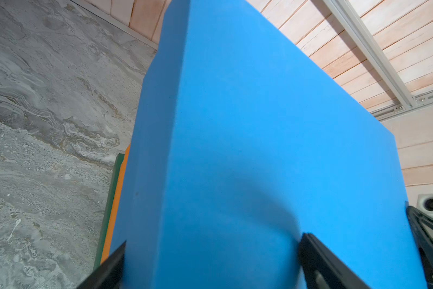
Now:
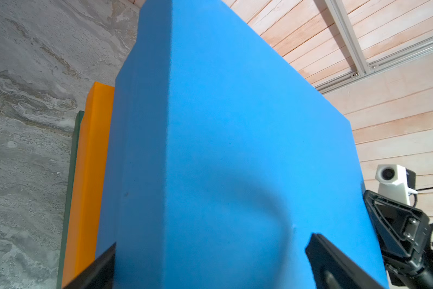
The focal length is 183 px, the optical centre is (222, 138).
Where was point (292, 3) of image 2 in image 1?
[319, 43]
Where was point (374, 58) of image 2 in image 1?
[421, 91]
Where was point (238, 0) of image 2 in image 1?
hidden
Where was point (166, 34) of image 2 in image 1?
moved
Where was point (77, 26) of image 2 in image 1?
[126, 78]
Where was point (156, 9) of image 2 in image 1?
moved
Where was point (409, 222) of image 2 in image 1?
moved
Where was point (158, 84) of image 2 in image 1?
moved
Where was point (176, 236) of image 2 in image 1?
moved
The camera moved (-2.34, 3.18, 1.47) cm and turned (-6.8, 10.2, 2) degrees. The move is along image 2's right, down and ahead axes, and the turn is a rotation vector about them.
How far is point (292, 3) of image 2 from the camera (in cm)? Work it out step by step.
In image 1: (319, 43)
Lens distortion: small, but non-square pixels can throw off triangulation
Estimated depth ≈ 52.0 cm
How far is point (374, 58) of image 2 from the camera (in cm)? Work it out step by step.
In image 1: (421, 91)
Lens distortion: small, but non-square pixels can throw off triangulation
Estimated depth ≈ 69.9 cm
